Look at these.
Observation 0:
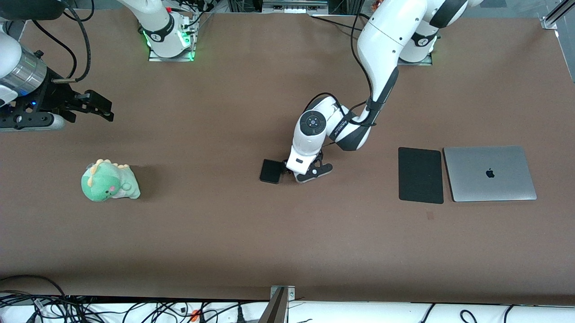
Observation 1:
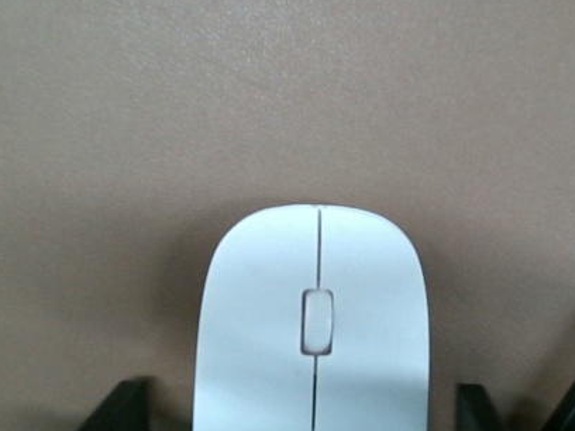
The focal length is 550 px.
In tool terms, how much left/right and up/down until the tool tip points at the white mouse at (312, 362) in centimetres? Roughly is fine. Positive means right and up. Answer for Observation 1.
[+0, +2]
